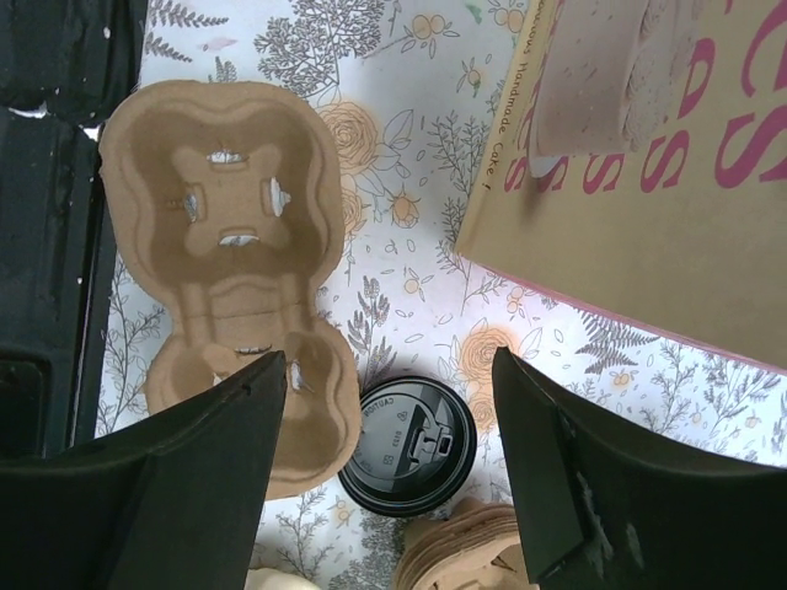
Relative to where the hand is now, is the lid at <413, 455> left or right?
Right.
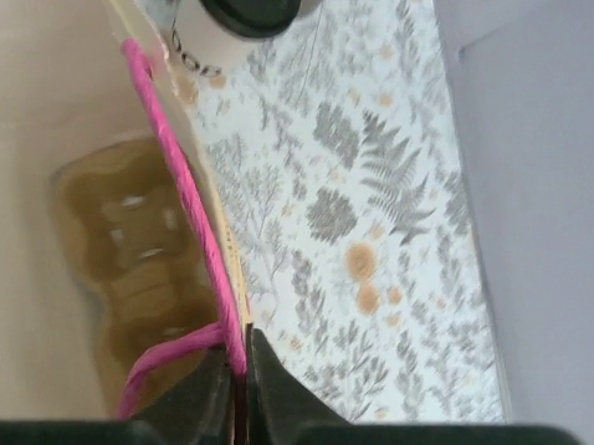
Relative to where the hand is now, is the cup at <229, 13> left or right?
Left.
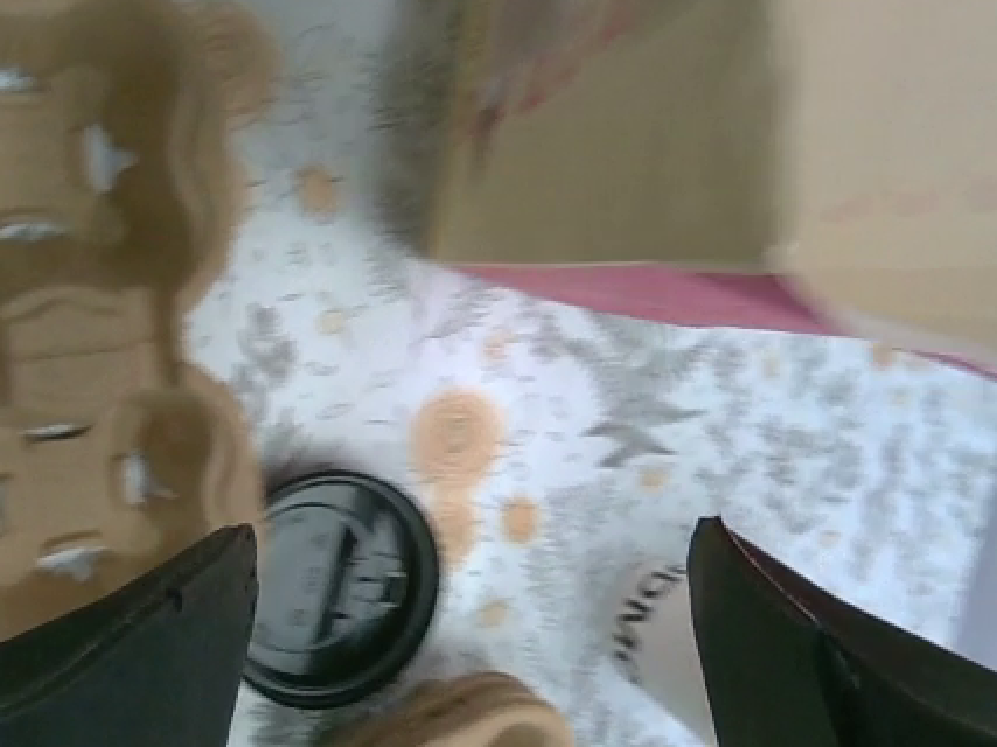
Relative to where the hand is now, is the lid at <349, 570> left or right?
Left.
